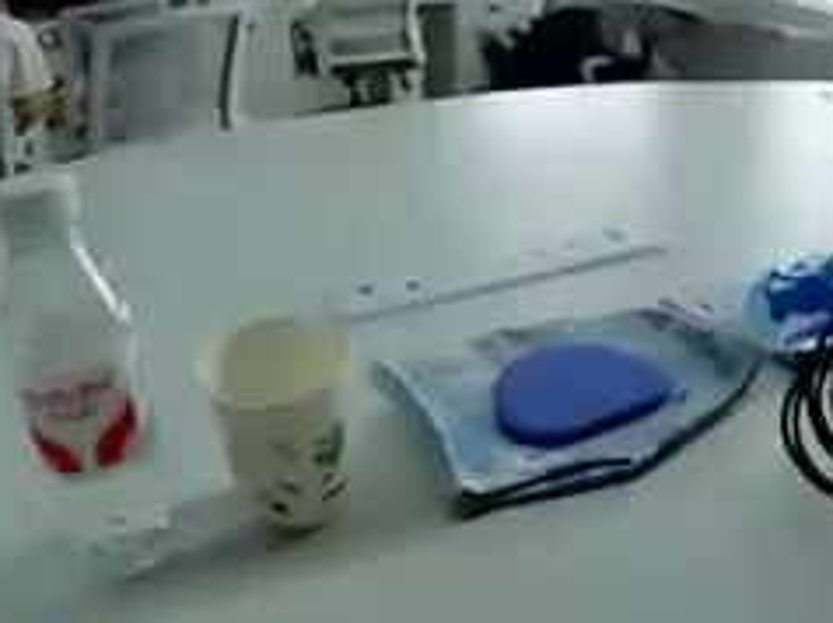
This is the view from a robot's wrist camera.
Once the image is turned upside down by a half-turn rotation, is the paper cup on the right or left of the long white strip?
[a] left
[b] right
b
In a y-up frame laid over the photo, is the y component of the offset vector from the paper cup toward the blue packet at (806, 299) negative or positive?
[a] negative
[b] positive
b
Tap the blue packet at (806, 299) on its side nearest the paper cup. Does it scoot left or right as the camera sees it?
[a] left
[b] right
b
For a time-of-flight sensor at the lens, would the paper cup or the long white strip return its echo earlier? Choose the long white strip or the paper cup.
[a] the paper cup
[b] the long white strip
a
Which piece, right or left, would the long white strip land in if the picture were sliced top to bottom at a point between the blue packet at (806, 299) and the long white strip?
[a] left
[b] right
a
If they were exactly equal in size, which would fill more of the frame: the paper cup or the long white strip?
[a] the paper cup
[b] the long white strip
a
